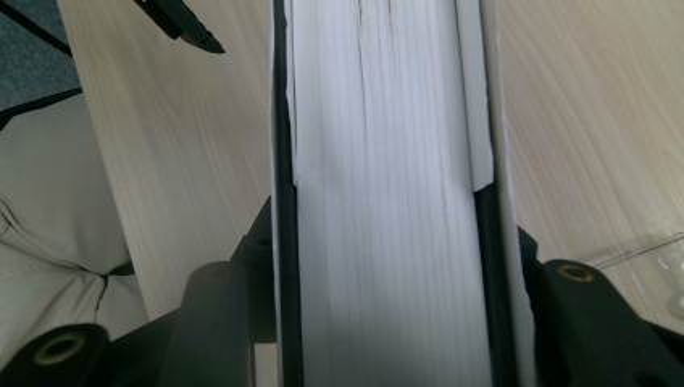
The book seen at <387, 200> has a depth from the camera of 7.3 cm.
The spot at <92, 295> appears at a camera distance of 37.1 cm.
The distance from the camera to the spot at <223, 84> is 29.3 cm.
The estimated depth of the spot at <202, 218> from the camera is 27.5 cm.
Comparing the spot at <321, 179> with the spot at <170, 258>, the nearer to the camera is the spot at <321, 179>.
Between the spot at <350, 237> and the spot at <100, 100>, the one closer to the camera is the spot at <350, 237>.
